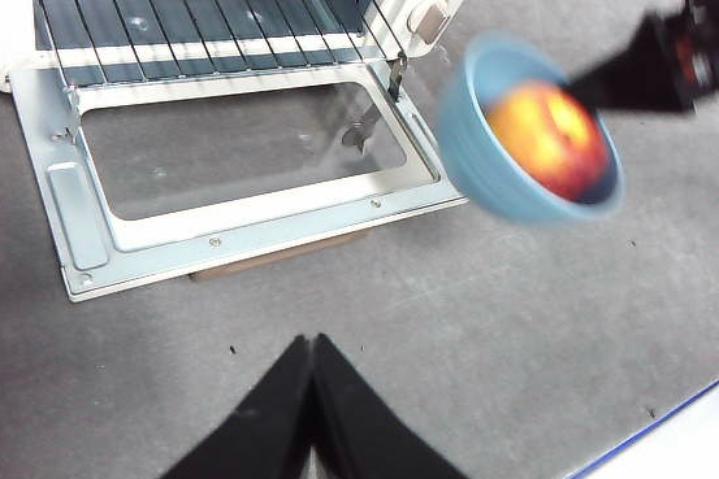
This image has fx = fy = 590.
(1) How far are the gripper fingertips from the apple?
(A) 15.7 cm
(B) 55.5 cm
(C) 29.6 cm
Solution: C
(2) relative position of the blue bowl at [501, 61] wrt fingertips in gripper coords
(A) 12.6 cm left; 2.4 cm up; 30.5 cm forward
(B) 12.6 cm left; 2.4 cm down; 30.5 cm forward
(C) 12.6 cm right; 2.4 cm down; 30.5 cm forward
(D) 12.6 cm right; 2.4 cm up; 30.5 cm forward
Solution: D
